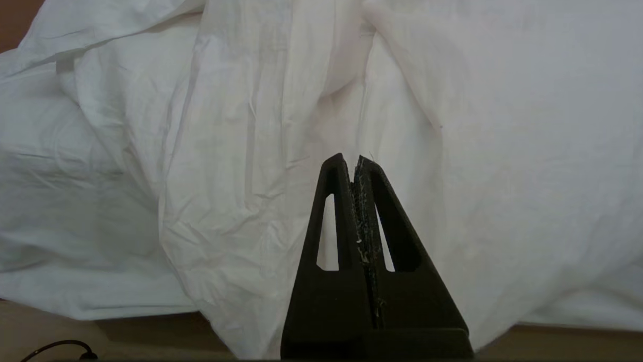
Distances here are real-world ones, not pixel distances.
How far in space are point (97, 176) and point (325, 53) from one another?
0.315 metres

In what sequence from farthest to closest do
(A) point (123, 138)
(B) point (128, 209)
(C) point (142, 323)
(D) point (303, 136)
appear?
(C) point (142, 323) > (B) point (128, 209) > (A) point (123, 138) > (D) point (303, 136)

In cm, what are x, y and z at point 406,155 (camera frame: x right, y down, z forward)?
(8.3, -2.5, 33.3)

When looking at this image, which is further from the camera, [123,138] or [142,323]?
[142,323]

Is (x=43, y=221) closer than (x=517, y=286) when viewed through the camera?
No

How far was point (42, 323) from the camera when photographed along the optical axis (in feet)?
2.683

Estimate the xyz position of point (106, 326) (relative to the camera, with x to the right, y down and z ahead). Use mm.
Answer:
(-468, 317, 747)

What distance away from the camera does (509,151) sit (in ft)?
0.940

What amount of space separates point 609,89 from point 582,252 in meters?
0.146

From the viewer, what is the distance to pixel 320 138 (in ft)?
0.944

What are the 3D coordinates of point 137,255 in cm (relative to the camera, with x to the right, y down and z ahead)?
(-26.3, 10.7, 49.2)

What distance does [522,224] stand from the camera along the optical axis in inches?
11.20

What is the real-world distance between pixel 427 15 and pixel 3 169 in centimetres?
54.2

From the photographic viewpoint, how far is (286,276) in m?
0.281

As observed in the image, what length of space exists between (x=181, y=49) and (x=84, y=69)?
11.8cm

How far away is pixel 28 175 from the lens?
1.407 ft

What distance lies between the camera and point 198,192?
0.279m

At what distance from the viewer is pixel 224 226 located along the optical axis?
0.278 m

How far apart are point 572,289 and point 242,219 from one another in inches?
12.26

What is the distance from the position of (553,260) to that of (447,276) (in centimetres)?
9.2

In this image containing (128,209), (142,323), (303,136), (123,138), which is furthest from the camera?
(142,323)

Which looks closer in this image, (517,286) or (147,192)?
(517,286)

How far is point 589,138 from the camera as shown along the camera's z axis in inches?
11.17
